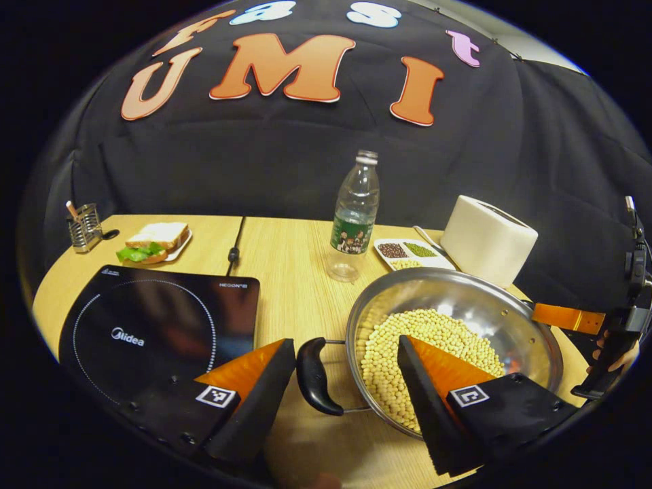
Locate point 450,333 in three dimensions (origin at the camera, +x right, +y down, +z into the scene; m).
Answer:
(0.164, 0.136, 0.231)

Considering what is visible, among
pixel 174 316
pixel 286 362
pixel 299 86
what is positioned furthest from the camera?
pixel 299 86

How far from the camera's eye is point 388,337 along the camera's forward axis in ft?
0.740

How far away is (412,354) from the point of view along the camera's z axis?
111 millimetres

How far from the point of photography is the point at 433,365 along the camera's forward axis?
94 millimetres

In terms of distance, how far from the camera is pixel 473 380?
0.067 meters

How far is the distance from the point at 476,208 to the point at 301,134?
458 millimetres

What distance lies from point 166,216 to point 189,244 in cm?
20.6

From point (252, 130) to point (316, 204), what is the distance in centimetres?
29.9

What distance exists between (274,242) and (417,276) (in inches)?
11.00

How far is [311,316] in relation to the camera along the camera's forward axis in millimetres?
263

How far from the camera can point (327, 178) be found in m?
0.570

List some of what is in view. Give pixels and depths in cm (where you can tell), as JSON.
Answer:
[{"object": "water bottle", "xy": [355, 217]}, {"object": "cable", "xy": [234, 252]}, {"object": "white toaster", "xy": [487, 238], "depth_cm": 34.2}, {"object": "black induction cooktop", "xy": [158, 326]}, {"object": "wire utensil holder", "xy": [84, 227]}, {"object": "steel pot", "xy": [483, 305], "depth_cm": 24.0}]

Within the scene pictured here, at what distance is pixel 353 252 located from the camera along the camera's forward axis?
320 mm

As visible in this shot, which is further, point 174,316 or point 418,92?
point 418,92

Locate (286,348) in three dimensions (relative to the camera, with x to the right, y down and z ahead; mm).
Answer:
(-27, 77, 126)

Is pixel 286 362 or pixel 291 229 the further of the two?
pixel 291 229

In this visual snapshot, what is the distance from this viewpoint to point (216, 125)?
44.0cm
